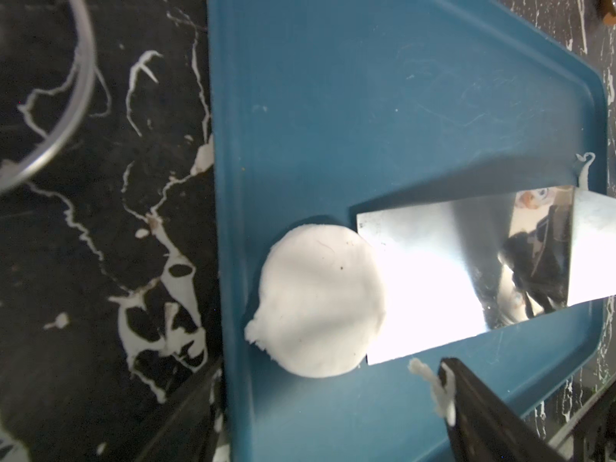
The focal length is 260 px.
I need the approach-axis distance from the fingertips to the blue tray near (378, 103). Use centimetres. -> Roughly 7.7 centimetres ahead of the tips.
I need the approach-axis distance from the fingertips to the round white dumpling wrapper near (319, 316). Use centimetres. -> Roughly 1.7 centimetres ahead of the tips.
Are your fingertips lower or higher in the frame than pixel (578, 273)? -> In the frame, the fingertips appear lower than pixel (578, 273).
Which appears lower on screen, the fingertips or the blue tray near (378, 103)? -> In the frame, the fingertips appear lower than the blue tray near (378, 103).
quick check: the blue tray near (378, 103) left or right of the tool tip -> I'm going with right.
